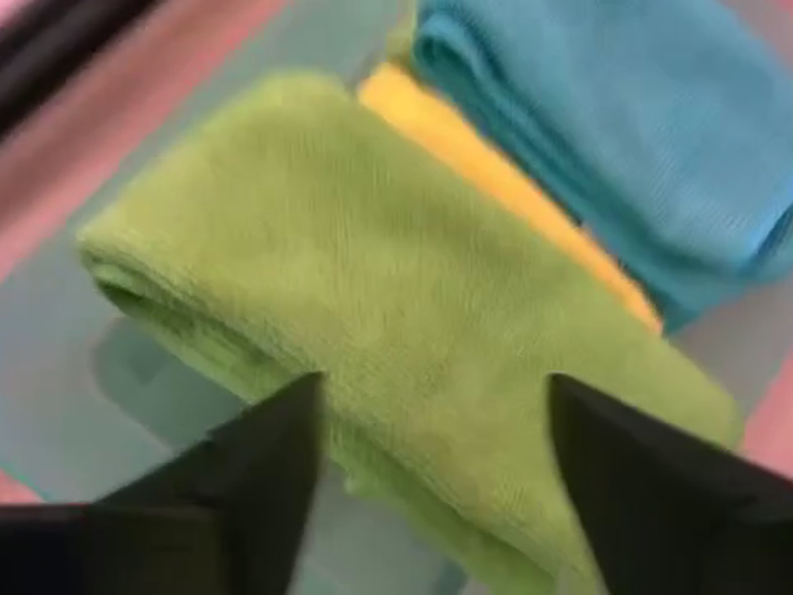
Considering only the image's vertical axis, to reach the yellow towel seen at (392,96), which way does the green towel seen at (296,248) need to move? up
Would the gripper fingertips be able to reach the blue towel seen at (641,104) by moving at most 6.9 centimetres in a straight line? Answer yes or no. no
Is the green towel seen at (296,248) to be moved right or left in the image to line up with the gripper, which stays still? right
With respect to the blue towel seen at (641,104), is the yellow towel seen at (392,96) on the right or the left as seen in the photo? left
